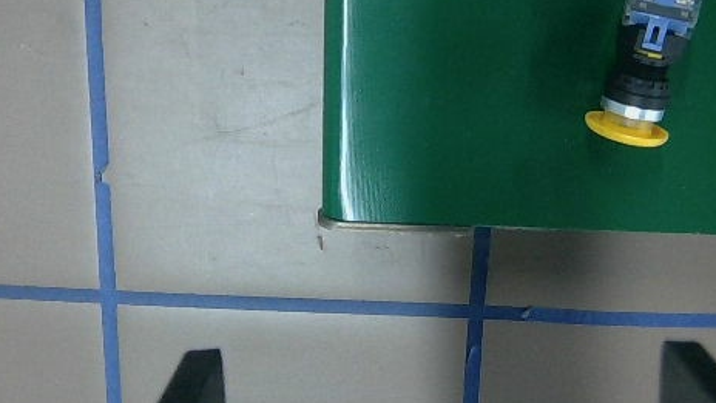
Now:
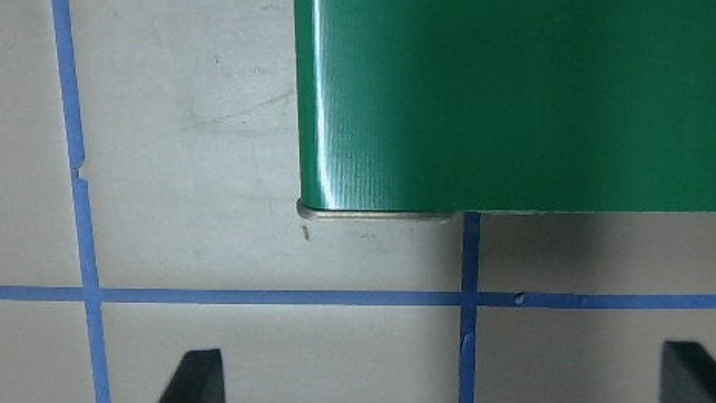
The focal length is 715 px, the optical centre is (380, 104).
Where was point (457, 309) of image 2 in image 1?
[465, 321]
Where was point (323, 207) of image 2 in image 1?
[342, 218]
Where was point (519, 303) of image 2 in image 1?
[525, 317]
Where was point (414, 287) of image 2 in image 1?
[423, 299]
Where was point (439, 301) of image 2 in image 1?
[447, 313]
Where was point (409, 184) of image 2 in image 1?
[425, 198]
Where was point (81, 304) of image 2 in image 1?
[96, 306]
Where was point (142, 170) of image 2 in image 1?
[164, 176]
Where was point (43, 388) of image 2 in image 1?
[56, 387]
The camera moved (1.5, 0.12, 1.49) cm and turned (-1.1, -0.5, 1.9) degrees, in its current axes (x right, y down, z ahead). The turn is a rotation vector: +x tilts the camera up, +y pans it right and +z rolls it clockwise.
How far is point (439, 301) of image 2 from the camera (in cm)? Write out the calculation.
Match in image 1: (447, 313)
Lens distortion: small
Without the rotation = (447, 313) rotated by (1.1, 0.5, -1.9) degrees = (460, 296)
Shift in x = 460 - 439 = 21 px
Pixels from centre = 460 - 380 = 80 px
Depth = (focal length · move right - pixels from centre · move ahead) / shift = (715 · 1.5 - 80 · 1.49) / 21 = (1072.5 - 119.2) / 21 = 953.3 / 21 = 45.4 cm
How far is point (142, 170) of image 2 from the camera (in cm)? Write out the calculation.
Match in image 1: (164, 176)
Lens distortion: small
Without the rotation = (164, 176) rotated by (1.1, 0.5, -1.9) degrees = (173, 169)
Shift in x = 173 - 142 = 31 px
Pixels from centre = 173 - 380 = -207 px
Depth = (focal length · move right - pixels from centre · move ahead) / shift = (715 · 1.5 - (-207) · 1.49) / 31 = (1072.5 - (-308.43)) / 31 = 1380.93 / 31 = 44.5 cm
